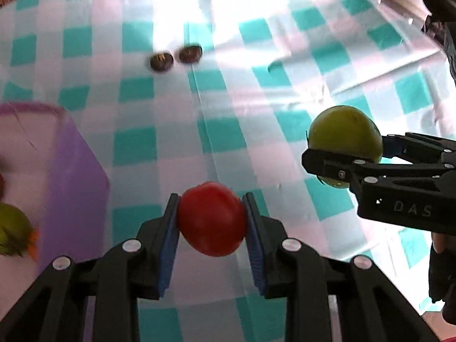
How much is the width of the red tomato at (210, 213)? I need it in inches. About 1.4 inches.
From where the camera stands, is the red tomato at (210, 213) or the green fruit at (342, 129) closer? That would be the red tomato.
